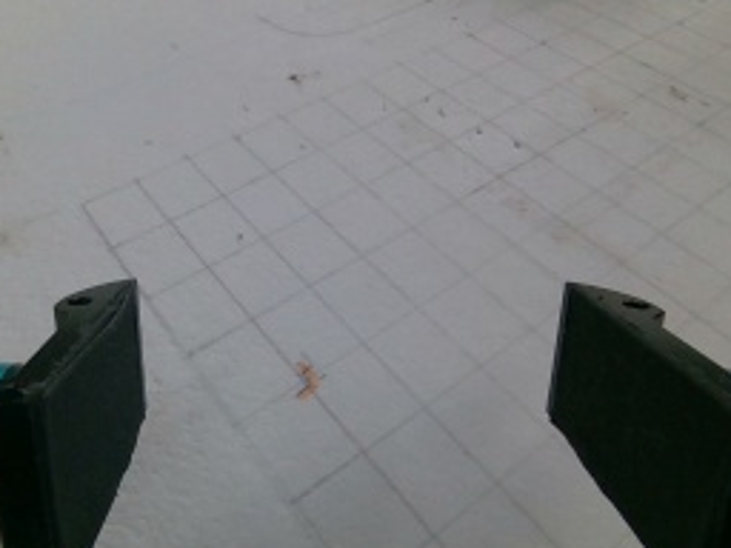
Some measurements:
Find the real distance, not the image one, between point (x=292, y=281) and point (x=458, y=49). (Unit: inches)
5.6 inches.
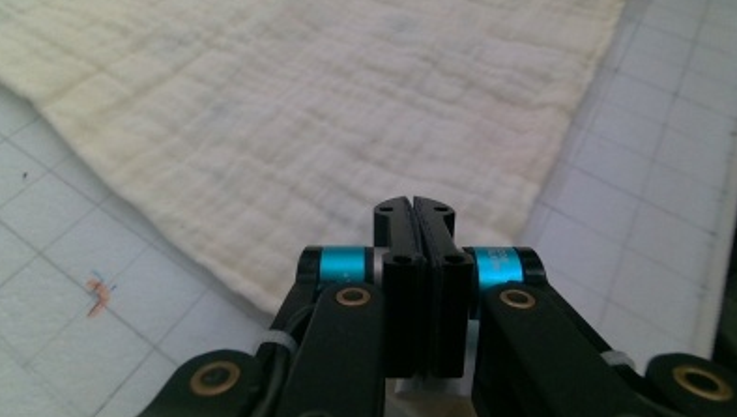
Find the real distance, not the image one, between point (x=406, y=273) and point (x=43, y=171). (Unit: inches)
5.0 inches.
